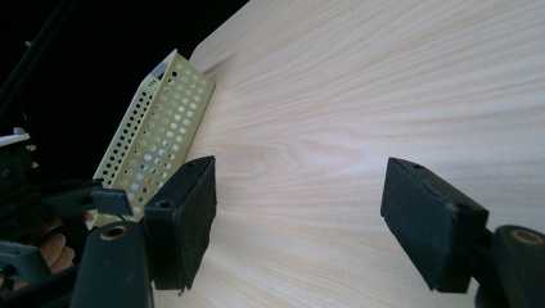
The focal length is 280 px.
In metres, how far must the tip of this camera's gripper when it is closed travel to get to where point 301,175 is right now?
0.12

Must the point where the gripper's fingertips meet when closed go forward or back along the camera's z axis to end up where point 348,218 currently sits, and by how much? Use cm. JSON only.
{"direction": "forward", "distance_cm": 6.5}

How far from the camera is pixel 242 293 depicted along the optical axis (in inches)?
8.69

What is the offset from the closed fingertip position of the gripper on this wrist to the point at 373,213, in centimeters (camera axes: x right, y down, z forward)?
(5.1, 2.9, 5.4)

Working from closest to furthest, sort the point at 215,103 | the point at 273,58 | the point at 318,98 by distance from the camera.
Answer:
the point at 318,98, the point at 273,58, the point at 215,103

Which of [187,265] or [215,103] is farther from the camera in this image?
[215,103]

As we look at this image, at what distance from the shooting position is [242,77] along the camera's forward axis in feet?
1.34

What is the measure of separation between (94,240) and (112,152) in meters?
0.56

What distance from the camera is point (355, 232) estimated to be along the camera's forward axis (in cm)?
16.9

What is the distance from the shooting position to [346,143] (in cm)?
20.5

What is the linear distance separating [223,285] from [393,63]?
227 millimetres

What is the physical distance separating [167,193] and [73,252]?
287 mm

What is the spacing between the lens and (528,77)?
0.13 metres

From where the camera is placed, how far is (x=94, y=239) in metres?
0.06

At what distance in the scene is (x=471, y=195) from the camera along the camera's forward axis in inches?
5.20

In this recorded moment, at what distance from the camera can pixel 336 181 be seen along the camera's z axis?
19.7cm

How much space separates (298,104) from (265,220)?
0.11 meters

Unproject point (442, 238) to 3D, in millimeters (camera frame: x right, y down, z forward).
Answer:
(41, 20, 67)

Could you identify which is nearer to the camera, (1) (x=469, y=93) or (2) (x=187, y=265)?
(2) (x=187, y=265)

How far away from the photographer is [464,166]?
14.0cm

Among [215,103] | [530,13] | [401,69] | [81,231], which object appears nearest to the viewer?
[530,13]

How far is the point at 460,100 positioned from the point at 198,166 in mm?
147

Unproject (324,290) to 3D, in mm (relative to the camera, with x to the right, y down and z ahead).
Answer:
(32, 83, 169)

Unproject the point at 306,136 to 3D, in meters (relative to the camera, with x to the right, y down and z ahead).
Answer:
(0.030, -0.015, 0.242)

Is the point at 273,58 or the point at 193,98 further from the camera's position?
the point at 193,98

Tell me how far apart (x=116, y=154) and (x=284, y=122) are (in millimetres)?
422

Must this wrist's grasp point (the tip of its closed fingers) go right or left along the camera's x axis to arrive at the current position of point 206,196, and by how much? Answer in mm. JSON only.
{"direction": "left", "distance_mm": 29}
